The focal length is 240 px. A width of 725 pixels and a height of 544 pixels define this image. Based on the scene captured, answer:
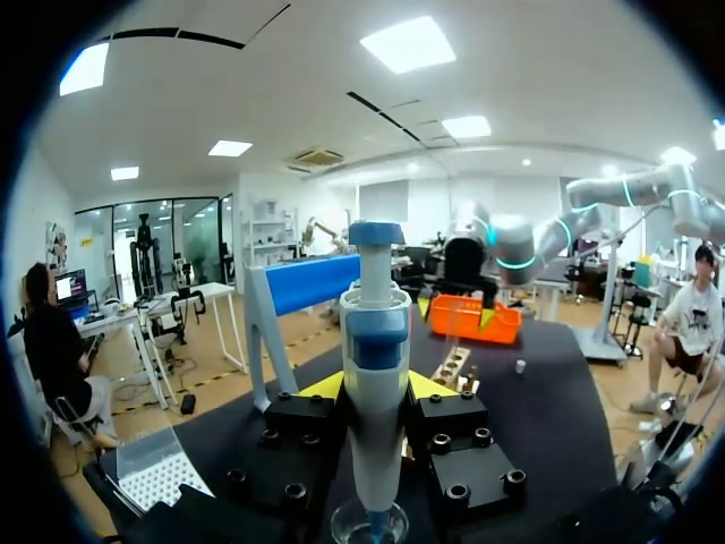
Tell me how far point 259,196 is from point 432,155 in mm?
3544

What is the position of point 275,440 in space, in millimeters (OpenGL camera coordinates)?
(-33, -54, -64)

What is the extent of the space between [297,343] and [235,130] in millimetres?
2893

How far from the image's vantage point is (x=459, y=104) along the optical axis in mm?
2093

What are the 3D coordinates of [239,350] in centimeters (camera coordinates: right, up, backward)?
(-109.6, -55.2, -169.5)

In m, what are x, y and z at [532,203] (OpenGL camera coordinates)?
(3.389, 1.702, -4.119)

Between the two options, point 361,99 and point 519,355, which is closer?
point 519,355

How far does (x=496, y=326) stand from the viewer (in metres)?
0.62

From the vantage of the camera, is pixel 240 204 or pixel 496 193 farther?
pixel 496 193

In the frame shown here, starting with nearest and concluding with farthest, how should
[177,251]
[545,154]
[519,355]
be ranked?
1. [519,355]
2. [545,154]
3. [177,251]

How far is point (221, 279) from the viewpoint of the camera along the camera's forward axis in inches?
202.37

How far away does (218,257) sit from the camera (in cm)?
502.1

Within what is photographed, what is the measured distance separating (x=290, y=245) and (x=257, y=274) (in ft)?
16.52

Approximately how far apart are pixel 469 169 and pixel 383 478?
5.45 meters

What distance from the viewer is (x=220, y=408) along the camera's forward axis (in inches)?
13.96

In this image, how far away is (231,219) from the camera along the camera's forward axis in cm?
457.9

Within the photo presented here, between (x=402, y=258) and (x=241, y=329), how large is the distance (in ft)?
7.19

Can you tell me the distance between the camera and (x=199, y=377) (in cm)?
153.7

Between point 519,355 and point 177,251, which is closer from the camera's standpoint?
point 519,355

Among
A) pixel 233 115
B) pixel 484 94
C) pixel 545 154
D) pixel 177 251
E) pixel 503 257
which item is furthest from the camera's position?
pixel 177 251

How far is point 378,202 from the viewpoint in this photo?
623.2 centimetres

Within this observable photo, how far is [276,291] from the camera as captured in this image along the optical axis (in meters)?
0.31

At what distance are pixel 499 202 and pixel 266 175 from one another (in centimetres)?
510.3
